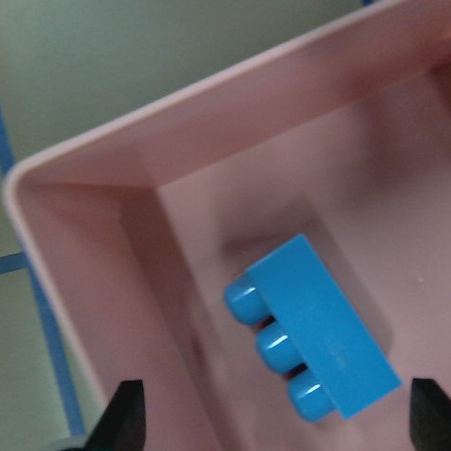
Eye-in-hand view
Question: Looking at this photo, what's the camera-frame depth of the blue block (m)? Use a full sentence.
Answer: The estimated depth of the blue block from the camera is 0.235 m.

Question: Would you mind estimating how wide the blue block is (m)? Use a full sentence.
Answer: The breadth of the blue block is about 0.057 m.

